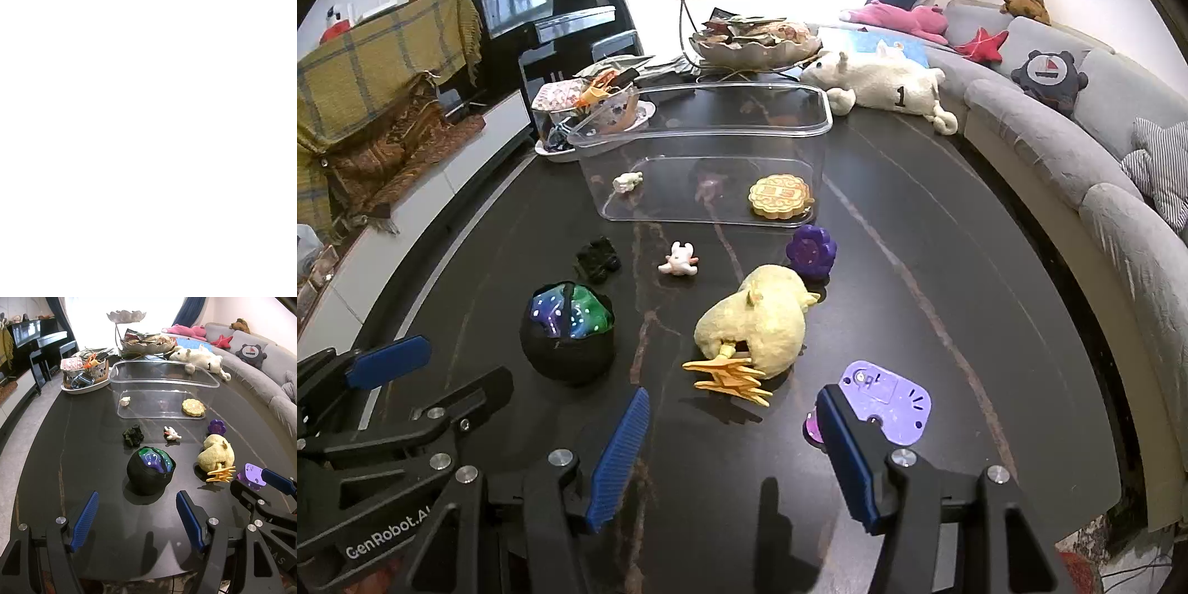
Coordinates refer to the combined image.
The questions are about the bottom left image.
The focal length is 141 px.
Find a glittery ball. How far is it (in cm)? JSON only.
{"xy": [150, 470], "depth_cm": 16.3}
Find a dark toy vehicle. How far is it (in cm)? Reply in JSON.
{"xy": [133, 435], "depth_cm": 24.4}
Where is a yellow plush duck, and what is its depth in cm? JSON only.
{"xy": [216, 454], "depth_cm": 18.8}
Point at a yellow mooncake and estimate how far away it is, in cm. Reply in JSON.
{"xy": [194, 407], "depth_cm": 28.0}
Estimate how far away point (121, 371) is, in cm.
32.9
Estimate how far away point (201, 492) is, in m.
0.200
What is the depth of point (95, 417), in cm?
31.8
